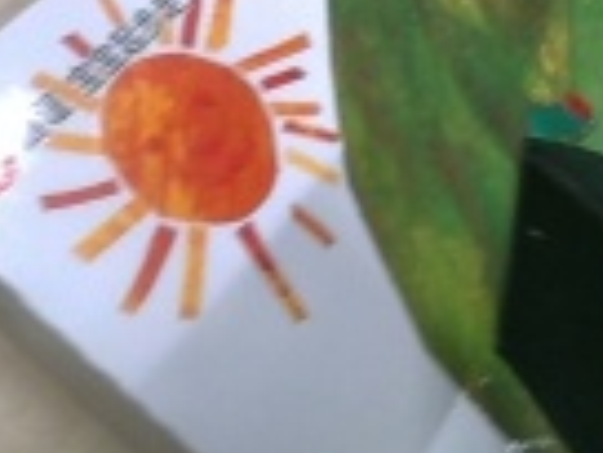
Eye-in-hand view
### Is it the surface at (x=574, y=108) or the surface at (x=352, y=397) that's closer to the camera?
The surface at (x=352, y=397).

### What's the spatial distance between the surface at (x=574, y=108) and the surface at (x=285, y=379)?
About 6.0 cm.

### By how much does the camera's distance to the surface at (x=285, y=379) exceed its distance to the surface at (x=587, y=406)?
About 2.1 cm.

